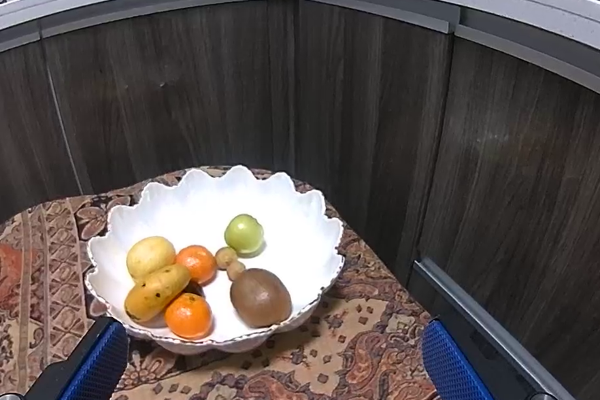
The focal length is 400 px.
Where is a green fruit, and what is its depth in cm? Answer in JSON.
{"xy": [244, 232], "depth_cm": 47.1}
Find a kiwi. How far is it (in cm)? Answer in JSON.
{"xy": [259, 297], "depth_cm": 37.8}
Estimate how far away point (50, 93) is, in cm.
57.9
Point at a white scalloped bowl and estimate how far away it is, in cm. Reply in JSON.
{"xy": [194, 212], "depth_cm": 53.2}
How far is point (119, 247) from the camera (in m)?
0.46
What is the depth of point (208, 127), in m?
0.75
